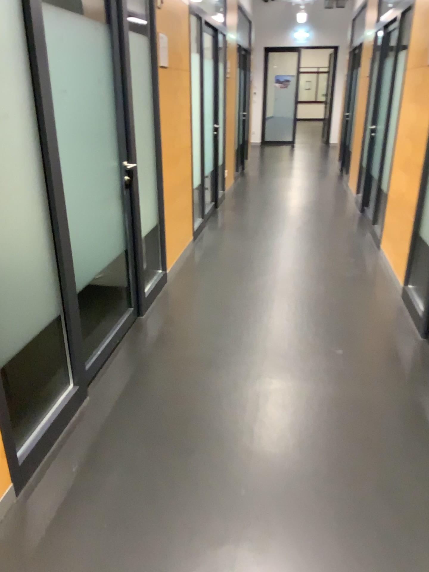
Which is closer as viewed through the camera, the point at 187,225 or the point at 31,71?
the point at 31,71

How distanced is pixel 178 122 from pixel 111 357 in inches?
73.3

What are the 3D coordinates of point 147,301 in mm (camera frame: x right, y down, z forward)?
(-476, 158, 3389)

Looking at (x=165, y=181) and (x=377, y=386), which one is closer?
(x=377, y=386)

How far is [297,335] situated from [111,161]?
4.99ft

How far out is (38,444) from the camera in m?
1.90

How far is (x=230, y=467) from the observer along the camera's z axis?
192cm

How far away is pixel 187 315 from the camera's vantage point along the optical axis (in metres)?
3.20

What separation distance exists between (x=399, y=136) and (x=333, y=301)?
60.0 inches

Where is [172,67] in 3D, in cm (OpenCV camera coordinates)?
(-29, -150, 332)

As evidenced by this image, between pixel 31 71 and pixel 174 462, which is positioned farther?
pixel 174 462

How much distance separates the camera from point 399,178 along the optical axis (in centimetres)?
384

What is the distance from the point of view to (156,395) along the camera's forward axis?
2.38 meters

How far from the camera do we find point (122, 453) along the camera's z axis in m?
1.99

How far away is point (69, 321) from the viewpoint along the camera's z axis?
2.16 m

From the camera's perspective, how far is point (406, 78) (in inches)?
143

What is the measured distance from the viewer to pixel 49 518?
5.56 ft

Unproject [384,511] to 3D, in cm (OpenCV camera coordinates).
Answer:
(62, 85, 172)

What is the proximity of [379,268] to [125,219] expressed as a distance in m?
2.31

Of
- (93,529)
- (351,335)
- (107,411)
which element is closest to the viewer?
(93,529)

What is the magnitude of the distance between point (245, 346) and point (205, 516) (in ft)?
4.04

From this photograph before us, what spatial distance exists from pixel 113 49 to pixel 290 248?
2.57 metres

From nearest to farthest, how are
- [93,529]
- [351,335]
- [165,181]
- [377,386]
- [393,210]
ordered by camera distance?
[93,529]
[377,386]
[351,335]
[165,181]
[393,210]
